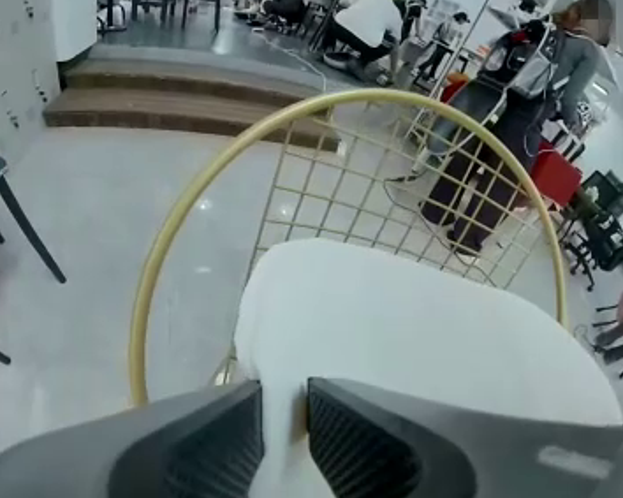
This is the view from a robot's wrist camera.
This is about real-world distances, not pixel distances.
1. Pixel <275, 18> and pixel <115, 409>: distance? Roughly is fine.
About 173 in
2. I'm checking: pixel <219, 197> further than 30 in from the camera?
Yes
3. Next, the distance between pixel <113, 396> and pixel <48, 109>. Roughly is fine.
About 59 in
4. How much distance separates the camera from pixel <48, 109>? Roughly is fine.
About 36 in
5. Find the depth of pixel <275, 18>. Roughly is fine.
About 118 in
